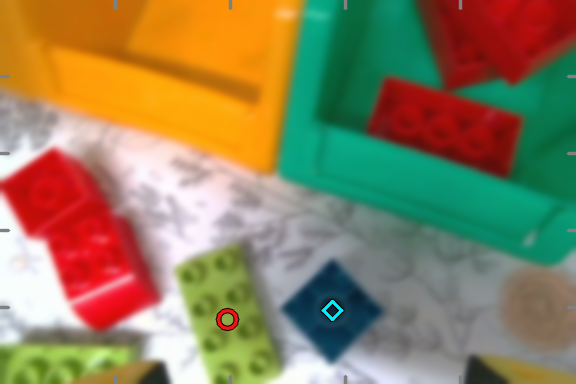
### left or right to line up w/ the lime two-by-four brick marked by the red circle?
The answer is left.

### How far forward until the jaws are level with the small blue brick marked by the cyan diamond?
The small blue brick marked by the cyan diamond: 0.060 m.

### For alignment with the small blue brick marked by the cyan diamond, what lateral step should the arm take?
That's 0.008 m to the right.

